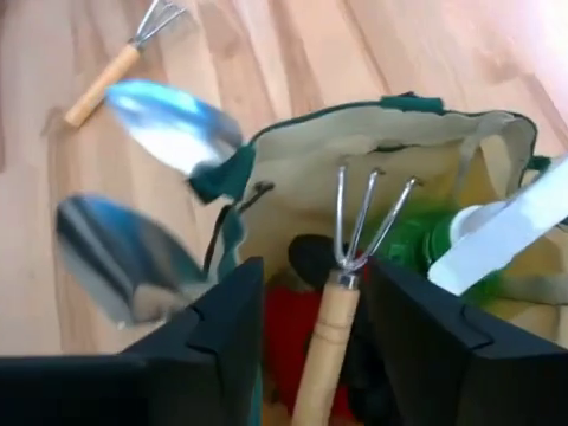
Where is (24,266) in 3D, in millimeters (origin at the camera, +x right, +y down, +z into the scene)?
(-215, 45, 318)

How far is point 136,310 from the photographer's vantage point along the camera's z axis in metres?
0.155

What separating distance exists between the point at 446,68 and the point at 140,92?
27.4 cm

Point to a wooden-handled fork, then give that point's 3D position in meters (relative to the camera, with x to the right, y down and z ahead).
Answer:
[347,256], at (0.028, 0.019, 0.172)

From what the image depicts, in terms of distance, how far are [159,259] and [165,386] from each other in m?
0.115

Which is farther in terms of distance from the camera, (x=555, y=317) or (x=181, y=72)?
(x=181, y=72)

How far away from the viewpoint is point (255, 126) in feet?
1.101

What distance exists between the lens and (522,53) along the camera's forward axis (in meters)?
0.327

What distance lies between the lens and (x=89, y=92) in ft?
1.166

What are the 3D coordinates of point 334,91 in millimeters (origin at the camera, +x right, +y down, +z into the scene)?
(44, -106, 337)

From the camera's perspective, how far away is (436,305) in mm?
76

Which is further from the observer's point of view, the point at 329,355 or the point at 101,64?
the point at 101,64

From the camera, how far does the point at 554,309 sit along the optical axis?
149mm

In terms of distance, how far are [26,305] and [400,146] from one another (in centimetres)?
30.9

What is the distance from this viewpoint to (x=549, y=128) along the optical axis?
0.992 feet

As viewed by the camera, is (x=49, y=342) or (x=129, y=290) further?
(x=49, y=342)

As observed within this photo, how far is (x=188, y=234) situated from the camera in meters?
0.311

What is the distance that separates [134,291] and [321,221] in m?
0.096
